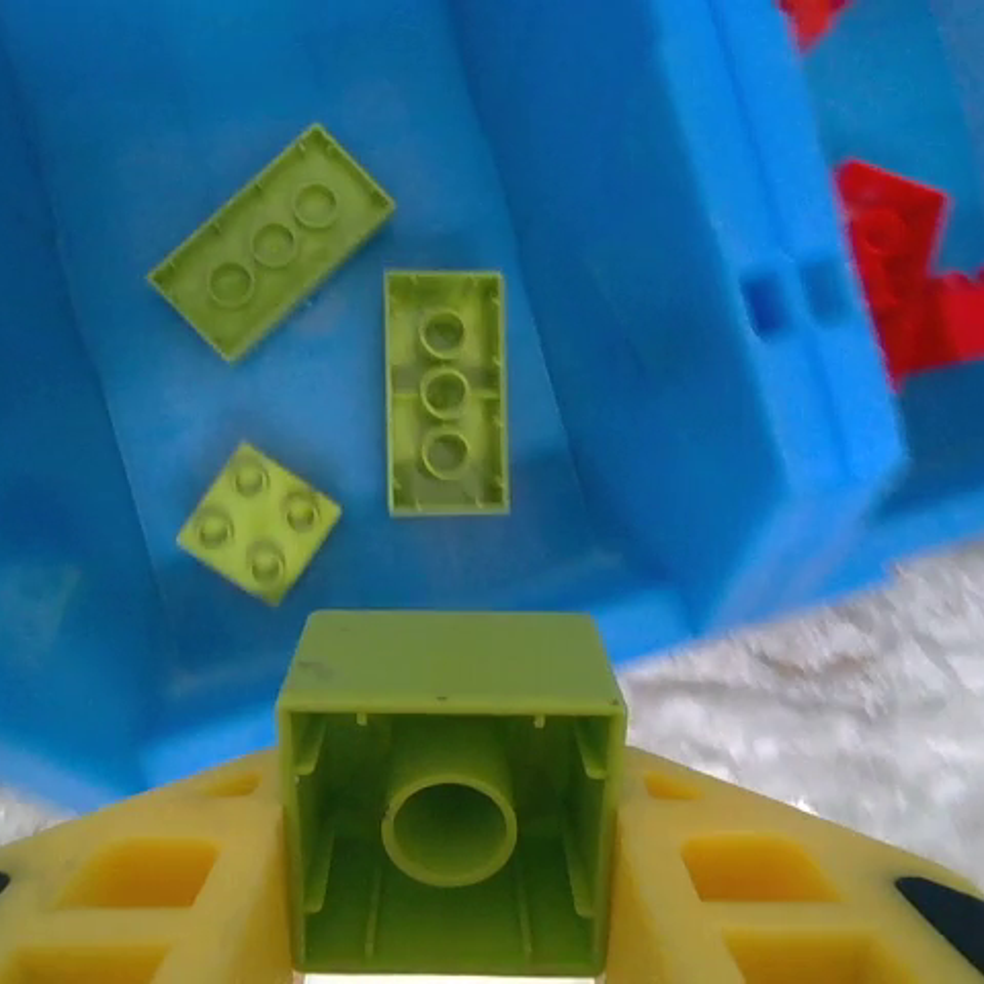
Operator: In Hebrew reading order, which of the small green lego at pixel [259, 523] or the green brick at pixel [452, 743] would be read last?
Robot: the small green lego
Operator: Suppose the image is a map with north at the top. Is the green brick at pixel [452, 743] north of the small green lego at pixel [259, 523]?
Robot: no
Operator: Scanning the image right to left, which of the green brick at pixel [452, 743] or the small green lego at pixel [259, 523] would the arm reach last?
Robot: the small green lego
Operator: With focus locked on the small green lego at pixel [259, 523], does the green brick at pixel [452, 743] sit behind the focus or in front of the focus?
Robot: in front of the focus
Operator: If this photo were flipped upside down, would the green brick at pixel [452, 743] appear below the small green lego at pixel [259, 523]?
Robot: no
